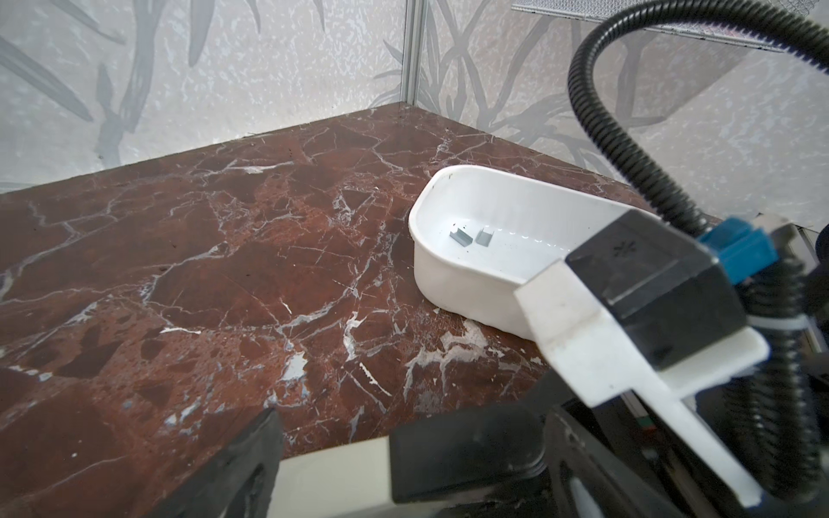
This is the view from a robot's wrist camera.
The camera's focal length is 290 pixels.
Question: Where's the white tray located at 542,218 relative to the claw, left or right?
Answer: right

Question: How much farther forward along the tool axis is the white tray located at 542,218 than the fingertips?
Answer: 243 mm along the approach axis.

